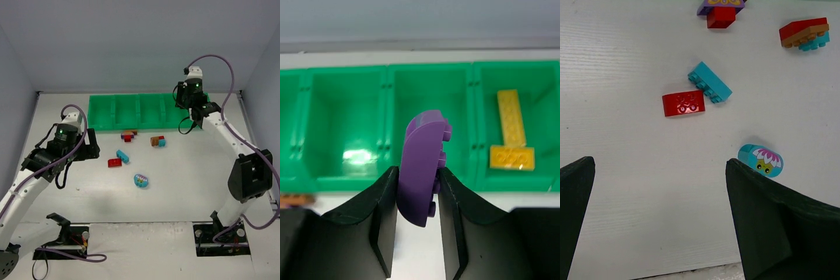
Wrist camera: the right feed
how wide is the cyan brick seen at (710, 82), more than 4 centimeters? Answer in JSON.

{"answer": false}

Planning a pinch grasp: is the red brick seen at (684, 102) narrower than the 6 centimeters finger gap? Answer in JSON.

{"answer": true}

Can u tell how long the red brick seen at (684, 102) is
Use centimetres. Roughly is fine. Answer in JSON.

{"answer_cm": 6}

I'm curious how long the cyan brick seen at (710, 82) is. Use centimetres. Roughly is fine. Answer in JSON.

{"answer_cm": 6}

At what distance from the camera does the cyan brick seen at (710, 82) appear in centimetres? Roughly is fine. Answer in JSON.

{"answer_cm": 34}

